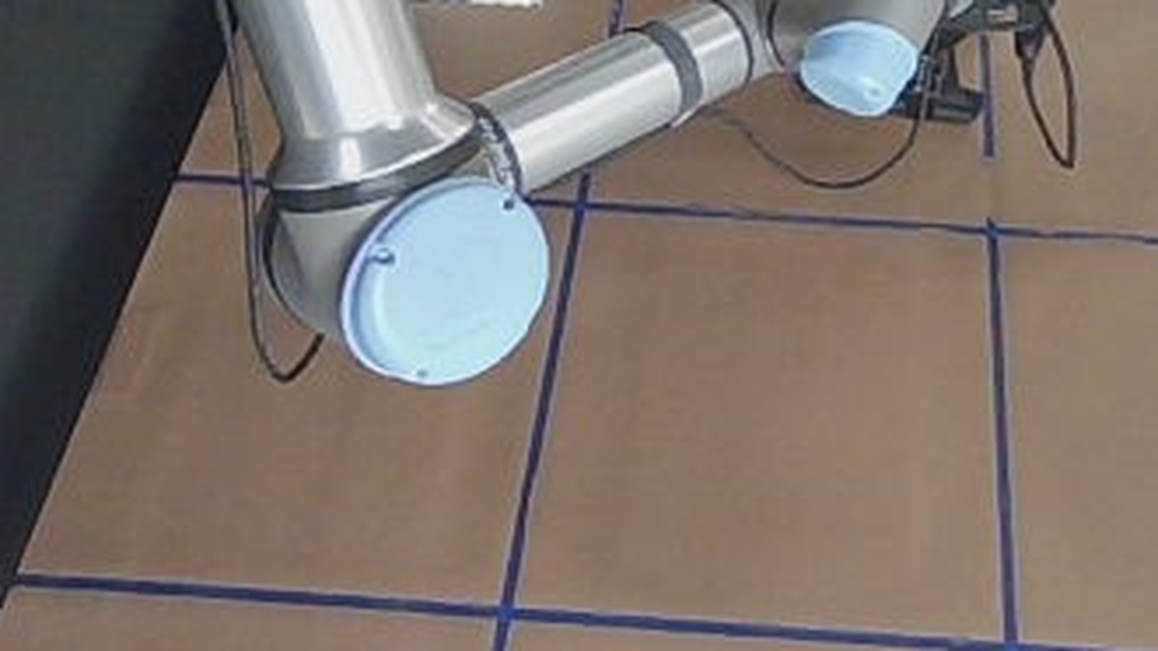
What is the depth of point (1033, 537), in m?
1.061
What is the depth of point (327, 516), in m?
1.072
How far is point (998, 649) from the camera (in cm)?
100.6
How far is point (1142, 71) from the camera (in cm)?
135.8
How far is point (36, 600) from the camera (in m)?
1.030
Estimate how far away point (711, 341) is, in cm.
116.7
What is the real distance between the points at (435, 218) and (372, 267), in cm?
4.0
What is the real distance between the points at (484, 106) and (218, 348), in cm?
44.7
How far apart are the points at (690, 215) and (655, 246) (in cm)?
5.0
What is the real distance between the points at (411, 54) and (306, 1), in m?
0.061
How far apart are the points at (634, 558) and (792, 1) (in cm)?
46.1
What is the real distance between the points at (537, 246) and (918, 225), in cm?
59.8
